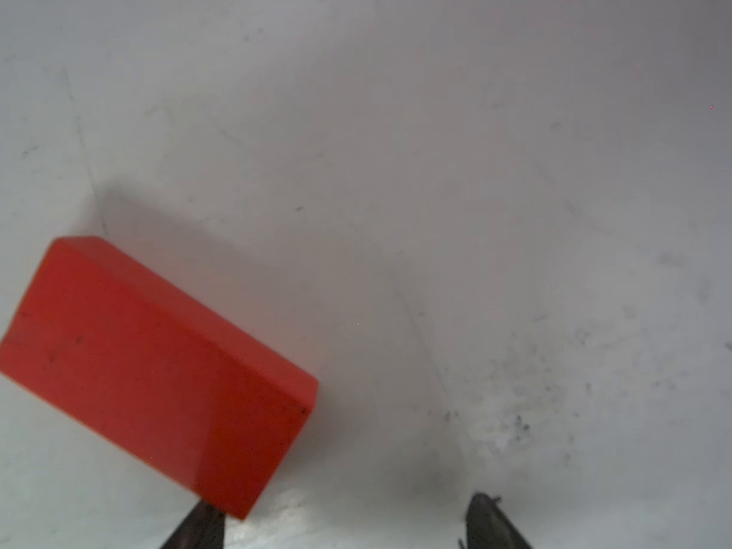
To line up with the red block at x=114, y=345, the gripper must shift left.
